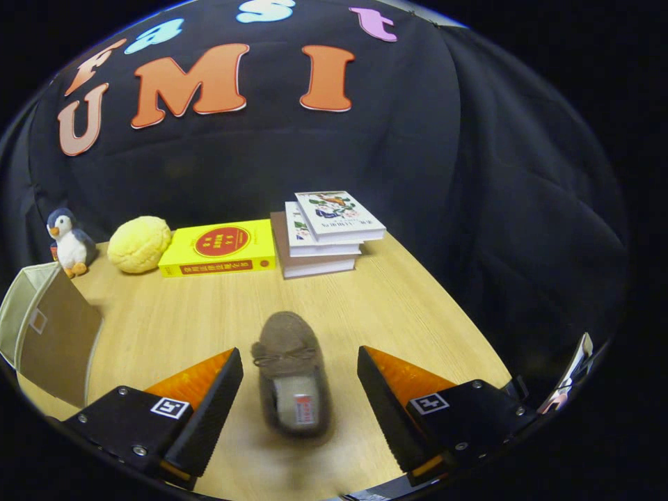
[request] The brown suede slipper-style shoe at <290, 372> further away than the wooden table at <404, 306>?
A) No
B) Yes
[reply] A
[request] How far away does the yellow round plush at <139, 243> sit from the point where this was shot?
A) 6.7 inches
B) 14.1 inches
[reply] B
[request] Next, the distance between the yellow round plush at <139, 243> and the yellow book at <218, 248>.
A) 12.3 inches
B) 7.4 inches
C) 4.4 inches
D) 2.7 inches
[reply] B
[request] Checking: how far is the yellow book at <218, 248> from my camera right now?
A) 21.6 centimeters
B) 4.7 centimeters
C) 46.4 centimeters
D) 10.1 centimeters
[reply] C
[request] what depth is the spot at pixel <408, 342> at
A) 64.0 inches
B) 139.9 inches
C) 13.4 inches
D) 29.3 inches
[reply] C
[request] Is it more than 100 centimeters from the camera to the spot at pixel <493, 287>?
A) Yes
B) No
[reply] B
